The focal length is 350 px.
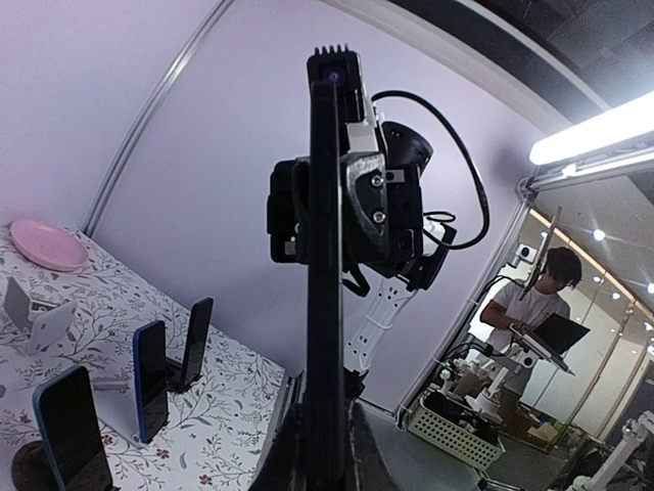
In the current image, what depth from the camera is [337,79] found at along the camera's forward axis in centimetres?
21.1

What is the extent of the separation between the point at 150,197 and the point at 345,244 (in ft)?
2.80

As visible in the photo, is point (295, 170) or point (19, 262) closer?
point (295, 170)

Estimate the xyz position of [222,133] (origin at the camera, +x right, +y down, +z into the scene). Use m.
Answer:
(-0.269, -0.282, 0.867)

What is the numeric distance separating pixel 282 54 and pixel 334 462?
38.51 inches

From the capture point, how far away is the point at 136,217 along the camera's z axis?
34.50 inches

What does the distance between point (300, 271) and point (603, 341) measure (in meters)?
3.75

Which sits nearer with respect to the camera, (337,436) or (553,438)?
(337,436)

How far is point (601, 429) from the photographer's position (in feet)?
9.05

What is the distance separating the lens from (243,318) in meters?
0.87

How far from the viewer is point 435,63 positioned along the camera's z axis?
833 millimetres

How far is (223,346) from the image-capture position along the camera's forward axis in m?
0.76

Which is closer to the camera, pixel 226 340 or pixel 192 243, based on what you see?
pixel 226 340

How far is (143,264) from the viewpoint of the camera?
2.874 feet

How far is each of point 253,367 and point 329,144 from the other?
0.74 meters

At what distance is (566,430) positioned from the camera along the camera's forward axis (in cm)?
280.2

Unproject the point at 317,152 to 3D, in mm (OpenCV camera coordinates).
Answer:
(-2, -23, 89)
